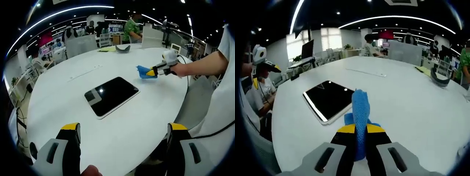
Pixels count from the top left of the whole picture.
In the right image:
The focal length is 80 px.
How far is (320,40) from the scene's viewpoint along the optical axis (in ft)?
12.560

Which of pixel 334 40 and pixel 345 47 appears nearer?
pixel 345 47

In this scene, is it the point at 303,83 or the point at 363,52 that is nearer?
the point at 303,83

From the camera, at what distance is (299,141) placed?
0.397 ft

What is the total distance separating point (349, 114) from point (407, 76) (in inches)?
16.99

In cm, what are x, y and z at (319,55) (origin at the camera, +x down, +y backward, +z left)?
(-216.6, -411.6, 237.2)

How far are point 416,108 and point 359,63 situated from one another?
0.588 metres

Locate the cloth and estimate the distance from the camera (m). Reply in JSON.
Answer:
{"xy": [360, 121], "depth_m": 0.097}

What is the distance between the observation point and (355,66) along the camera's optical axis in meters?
0.593

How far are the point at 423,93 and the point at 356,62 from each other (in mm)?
637

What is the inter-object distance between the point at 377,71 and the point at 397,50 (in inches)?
25.66

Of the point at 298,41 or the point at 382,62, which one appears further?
the point at 298,41

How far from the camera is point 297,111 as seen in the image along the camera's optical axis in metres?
0.212

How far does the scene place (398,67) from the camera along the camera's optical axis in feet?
1.814

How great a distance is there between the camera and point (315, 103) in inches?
9.49

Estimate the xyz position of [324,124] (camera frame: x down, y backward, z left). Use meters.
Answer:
(0.091, -0.175, 0.085)

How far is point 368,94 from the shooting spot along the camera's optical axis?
27.8cm

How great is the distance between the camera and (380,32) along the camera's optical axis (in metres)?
2.284
